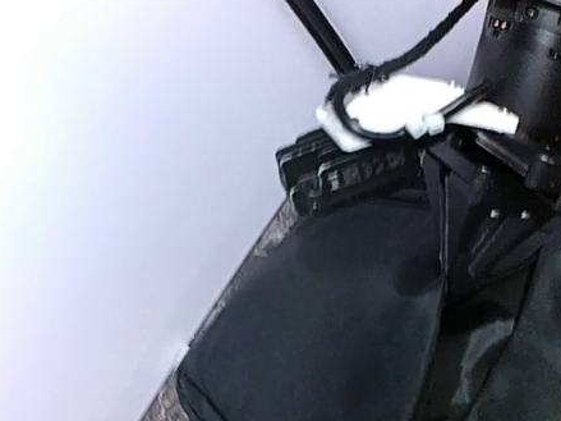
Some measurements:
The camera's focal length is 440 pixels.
In camera coordinates, the spot at (74,71) has a depth of 51.3 cm.
The spot at (444,269) appears at a camera distance of 21.9 cm.
The distance between the camera and the spot at (257,204) comes out to 69.5 cm.
The direct distance between the spot at (357,413) and the spot at (221,113) works out to 50.7 cm.
Of the spot at (298,292) and the spot at (221,113), the one sitting further away is the spot at (221,113).
